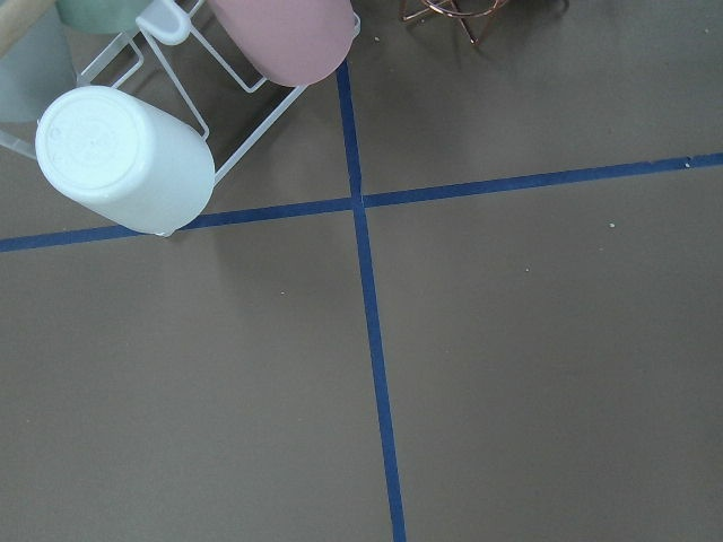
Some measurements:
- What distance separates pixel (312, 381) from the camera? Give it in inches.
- Roughly 16.2in.
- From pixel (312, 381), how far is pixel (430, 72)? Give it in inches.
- Roughly 10.3in.
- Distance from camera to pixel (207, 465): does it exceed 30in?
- No.
